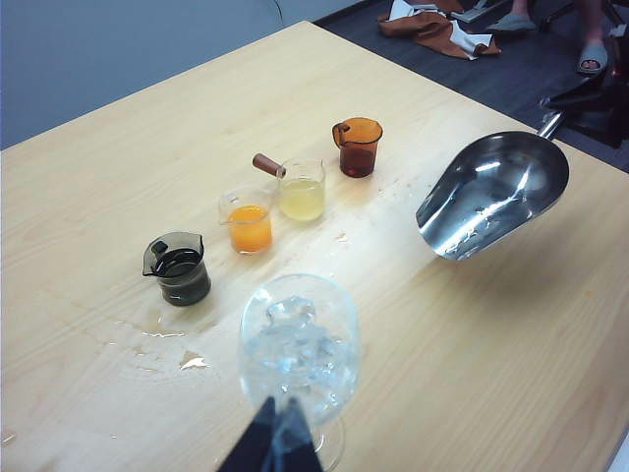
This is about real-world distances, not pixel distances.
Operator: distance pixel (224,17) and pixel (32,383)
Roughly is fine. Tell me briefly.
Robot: roughly 205 cm
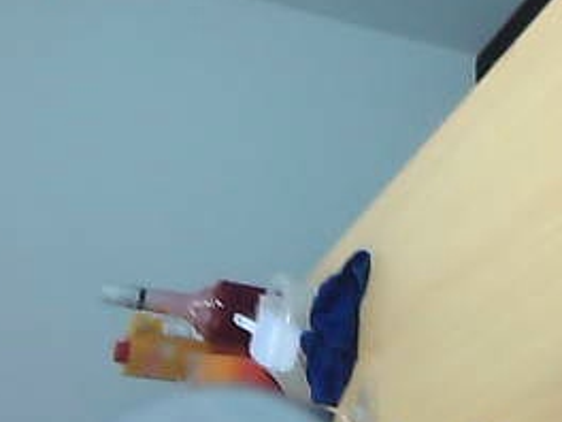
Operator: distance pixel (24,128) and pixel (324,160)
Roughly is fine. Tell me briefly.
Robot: roughly 79 cm
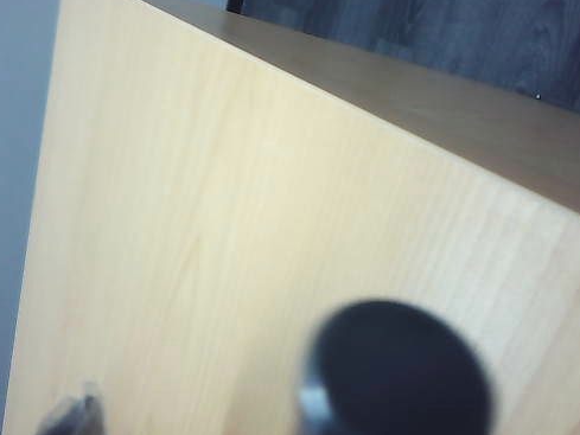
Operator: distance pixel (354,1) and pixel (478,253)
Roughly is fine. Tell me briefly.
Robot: roughly 142 cm
